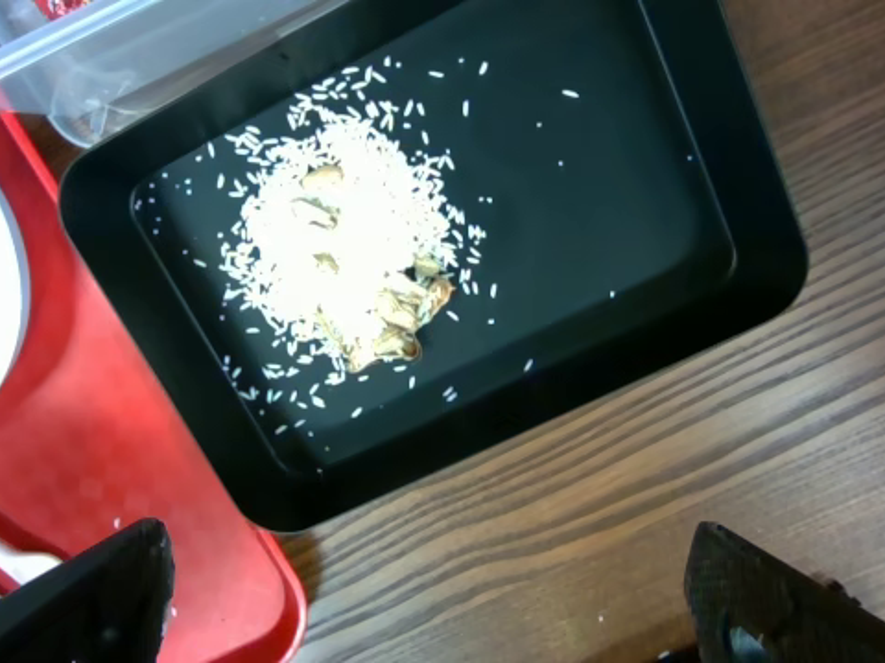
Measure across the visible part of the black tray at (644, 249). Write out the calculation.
Physical size: about 27.0 cm
Edge pixels: (141, 349), (743, 77)
Size in the image = sqrt((743 - 141)^2 + (349 - 77)^2) = 661 px
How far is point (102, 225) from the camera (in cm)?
26.0
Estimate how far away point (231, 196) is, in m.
0.276
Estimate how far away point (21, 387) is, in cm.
29.9
